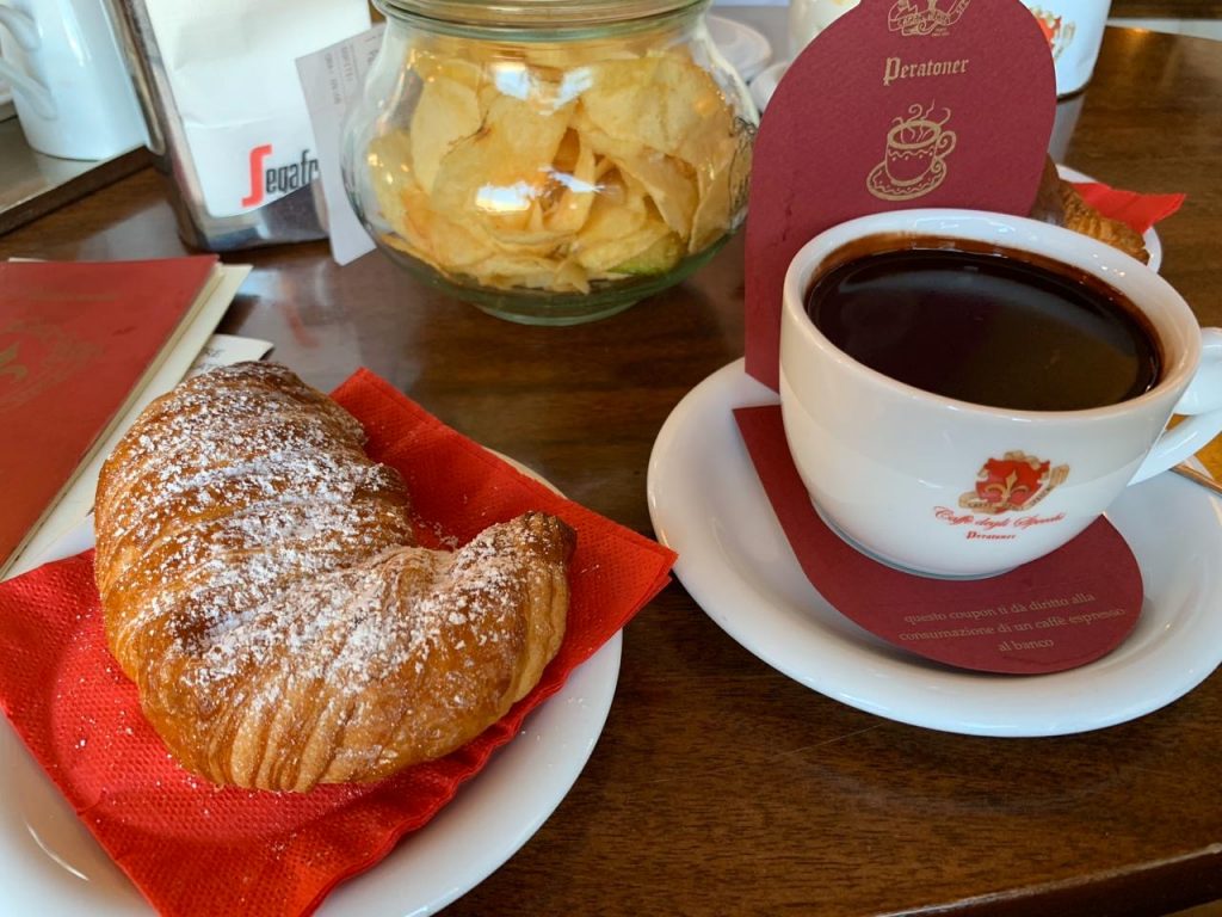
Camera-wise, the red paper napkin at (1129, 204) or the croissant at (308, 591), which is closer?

The croissant

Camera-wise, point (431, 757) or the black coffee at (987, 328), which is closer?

Point (431, 757)

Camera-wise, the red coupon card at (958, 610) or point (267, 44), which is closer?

The red coupon card at (958, 610)

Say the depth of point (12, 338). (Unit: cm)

43.1 cm

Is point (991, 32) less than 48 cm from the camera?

Yes

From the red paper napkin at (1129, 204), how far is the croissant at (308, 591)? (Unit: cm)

35.8 cm

